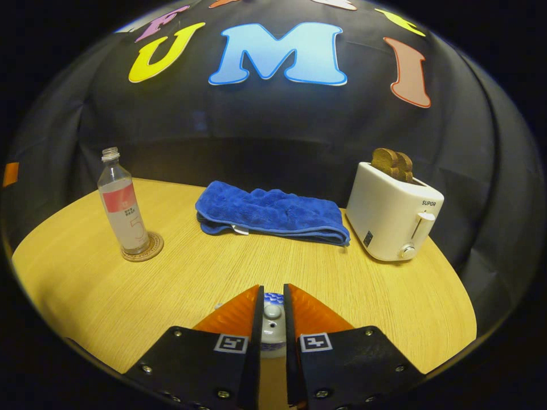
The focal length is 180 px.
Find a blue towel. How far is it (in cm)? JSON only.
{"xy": [271, 215], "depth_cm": 37.3}
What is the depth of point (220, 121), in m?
0.432
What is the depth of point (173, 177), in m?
0.553
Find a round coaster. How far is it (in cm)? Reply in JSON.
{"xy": [154, 245], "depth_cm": 28.2}
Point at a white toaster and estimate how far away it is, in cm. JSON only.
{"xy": [392, 219], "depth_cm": 25.4}
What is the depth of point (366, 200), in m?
0.349
